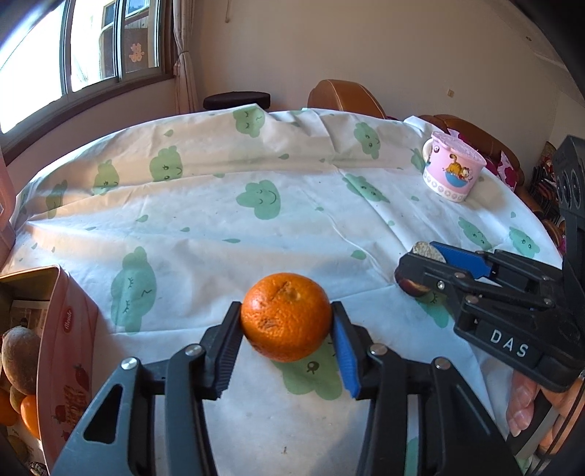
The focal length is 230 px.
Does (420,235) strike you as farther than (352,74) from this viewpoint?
No

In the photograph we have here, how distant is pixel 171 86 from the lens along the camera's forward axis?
143.6 cm

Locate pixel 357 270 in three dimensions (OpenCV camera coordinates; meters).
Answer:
(0.054, 0.015, 0.165)

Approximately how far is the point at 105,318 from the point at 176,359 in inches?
4.09

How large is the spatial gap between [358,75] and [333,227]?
2.370 m

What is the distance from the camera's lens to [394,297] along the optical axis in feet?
0.490

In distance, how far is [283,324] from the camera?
0.092 m

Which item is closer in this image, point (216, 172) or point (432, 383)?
point (432, 383)

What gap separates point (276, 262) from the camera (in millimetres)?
165

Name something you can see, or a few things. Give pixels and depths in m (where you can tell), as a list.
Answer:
- pink tin box (66,340)
- cloud-print tablecloth (227,204): 0.210 m

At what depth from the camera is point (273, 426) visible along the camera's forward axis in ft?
0.297

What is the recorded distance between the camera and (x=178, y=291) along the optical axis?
13.9 cm

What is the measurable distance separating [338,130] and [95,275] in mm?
341

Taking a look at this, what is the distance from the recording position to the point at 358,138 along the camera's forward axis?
288 mm

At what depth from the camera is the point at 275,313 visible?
95mm

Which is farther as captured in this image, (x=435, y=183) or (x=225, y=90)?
(x=225, y=90)

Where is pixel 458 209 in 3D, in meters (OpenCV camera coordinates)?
(0.257, -0.061, 0.256)

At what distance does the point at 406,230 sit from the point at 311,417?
0.186m
